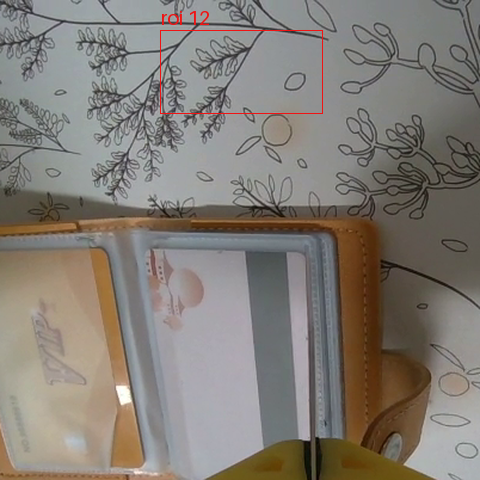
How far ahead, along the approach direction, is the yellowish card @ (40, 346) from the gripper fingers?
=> 73 millimetres.
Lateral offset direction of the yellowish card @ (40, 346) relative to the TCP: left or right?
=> Left.
